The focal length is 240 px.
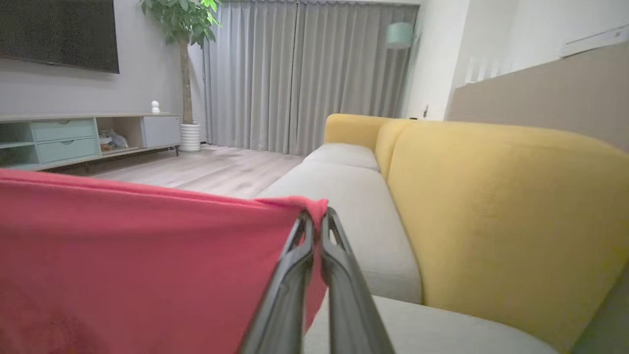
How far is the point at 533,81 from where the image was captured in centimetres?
76.1

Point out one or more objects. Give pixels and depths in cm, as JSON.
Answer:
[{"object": "TV cabinet", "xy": [73, 137], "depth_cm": 178.2}]

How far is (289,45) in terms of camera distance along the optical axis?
3.317 m

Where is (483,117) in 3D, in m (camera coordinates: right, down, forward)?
(0.760, -0.359, 1.075)

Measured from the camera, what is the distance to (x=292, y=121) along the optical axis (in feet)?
11.892

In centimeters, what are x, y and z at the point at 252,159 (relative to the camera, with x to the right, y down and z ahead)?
(-81.3, -49.1, 315.0)

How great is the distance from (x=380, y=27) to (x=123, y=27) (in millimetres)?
2893

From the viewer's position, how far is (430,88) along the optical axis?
76.65 inches

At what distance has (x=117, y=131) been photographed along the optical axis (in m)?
2.435

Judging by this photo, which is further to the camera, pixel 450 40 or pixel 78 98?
pixel 78 98

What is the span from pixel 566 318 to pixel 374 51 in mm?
3481

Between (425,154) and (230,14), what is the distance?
150.64 inches

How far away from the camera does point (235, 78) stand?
3582mm

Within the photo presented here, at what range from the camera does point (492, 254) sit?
436 millimetres

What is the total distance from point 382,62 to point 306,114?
1232mm

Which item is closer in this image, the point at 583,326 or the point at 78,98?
the point at 583,326

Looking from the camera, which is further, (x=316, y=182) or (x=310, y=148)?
(x=310, y=148)

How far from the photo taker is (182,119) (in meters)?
3.232
